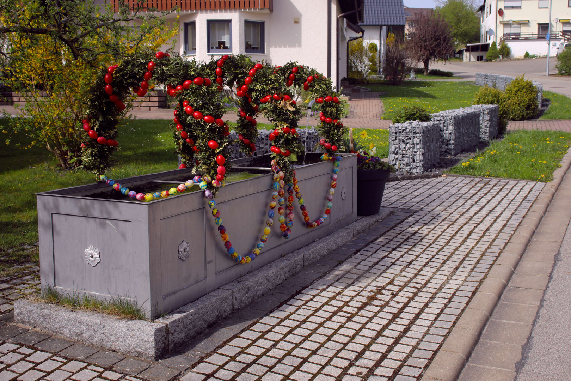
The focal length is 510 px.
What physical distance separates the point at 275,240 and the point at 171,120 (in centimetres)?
1328

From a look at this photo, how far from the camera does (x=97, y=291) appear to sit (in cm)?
395

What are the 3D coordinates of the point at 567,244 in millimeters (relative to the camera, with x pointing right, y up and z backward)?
(3623, -695, -6602)

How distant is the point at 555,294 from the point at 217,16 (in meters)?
19.4

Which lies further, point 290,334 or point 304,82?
point 304,82

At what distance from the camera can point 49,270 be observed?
4.12 metres

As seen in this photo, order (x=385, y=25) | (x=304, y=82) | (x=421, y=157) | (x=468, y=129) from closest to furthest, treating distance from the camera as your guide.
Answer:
(x=304, y=82), (x=421, y=157), (x=468, y=129), (x=385, y=25)

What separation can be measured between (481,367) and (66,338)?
3075mm

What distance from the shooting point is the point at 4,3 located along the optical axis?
5.86m

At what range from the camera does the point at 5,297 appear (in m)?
4.71

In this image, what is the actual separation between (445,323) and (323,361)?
124 centimetres

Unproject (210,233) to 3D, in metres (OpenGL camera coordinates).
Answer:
(-0.62, -0.36, -4.30)

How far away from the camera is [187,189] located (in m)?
4.75

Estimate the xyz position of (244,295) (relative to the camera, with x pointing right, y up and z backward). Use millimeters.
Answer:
(-363, -927, -4547)

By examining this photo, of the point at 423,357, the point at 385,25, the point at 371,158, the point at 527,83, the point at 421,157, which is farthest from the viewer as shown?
the point at 385,25

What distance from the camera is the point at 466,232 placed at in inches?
275

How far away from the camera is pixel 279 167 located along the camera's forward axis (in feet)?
16.8

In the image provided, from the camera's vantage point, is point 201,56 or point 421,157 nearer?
point 421,157

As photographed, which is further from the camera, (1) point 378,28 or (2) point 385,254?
(1) point 378,28

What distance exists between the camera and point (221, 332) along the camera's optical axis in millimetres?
4055

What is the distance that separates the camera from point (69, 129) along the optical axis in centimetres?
1004

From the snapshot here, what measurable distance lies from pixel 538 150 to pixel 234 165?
957 centimetres

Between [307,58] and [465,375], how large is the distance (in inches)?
778
